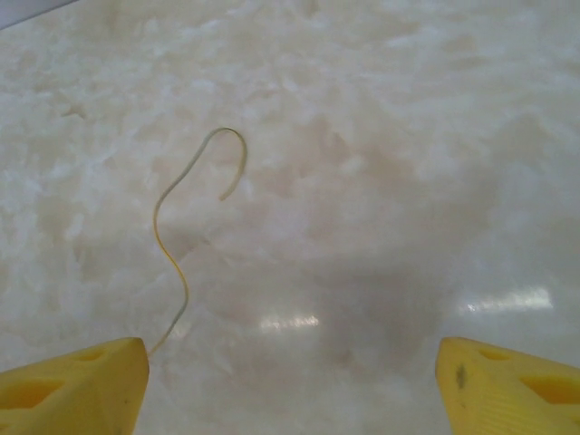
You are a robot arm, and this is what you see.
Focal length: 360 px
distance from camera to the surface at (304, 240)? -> Roughly 25.1 cm.
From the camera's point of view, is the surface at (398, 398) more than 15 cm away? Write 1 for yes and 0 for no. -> 1
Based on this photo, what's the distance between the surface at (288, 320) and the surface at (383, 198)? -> Approximately 10.6 cm.
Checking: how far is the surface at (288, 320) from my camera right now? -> Somewhere near 24.6 cm.
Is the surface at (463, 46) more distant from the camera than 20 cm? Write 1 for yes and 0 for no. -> 1
